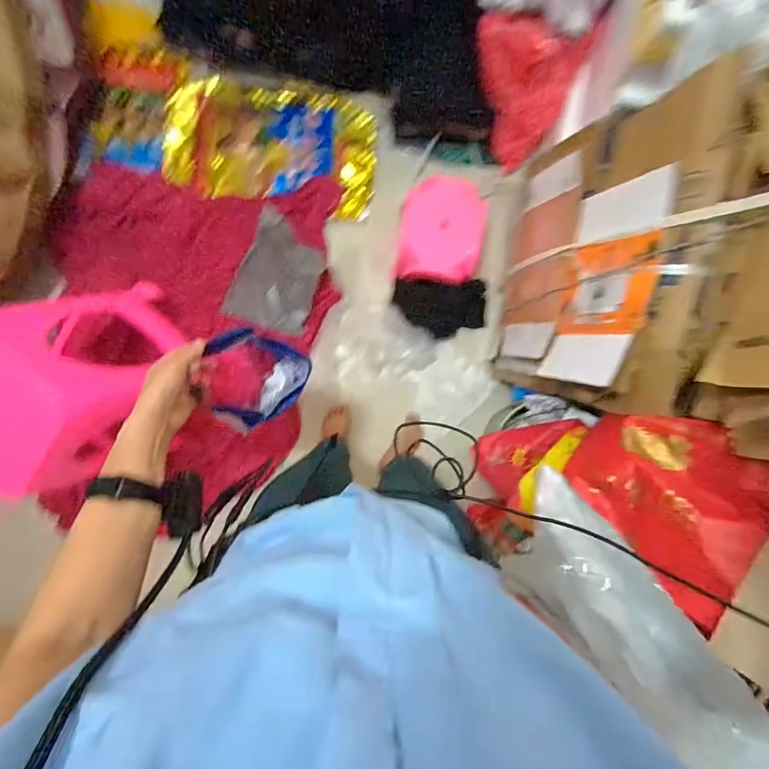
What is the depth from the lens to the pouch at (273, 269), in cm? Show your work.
Opposite edges: (274, 207), (228, 316)
Real size across the line of sight ≈ 36.0 cm
Apparent size = √((274 − 228)² + (316 − 207)²) = 118 px
Focal length ≈ 390 px
Depth = focal length × real size ÷ apparent size = 390 × 36.0 ÷ 118 = 119.0 cm
